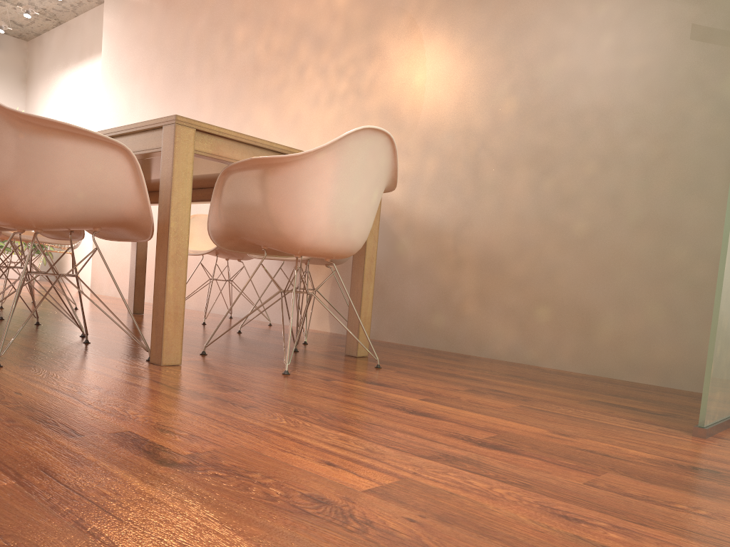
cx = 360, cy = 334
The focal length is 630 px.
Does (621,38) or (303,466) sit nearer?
(303,466)

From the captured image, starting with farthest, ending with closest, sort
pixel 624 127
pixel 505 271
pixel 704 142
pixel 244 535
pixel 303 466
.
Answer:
pixel 505 271 → pixel 624 127 → pixel 704 142 → pixel 303 466 → pixel 244 535

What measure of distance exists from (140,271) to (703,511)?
3.73 meters

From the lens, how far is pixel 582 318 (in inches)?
113

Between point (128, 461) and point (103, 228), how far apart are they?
131 cm

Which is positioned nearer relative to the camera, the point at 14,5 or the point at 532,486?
the point at 532,486

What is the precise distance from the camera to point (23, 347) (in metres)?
2.23

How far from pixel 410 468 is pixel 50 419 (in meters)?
0.73

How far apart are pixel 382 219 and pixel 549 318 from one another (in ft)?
3.92

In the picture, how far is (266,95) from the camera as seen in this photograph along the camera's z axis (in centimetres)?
438

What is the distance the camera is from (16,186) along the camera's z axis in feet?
6.06

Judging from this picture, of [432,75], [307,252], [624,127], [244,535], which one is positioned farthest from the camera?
[432,75]

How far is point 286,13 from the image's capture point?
4.24 m

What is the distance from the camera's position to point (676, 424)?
70.9 inches

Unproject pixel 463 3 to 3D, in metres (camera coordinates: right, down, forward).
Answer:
(0.54, -1.74, 3.30)

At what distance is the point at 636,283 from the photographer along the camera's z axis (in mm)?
2717

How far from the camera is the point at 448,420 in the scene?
159 centimetres

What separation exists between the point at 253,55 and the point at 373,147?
9.13 feet

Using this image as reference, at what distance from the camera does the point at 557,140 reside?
9.69 feet

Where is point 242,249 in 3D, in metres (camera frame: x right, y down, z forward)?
(-0.47, -0.34, 2.52)

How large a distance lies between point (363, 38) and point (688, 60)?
190cm

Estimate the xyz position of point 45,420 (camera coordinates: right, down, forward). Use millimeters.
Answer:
(-632, 173, 1264)
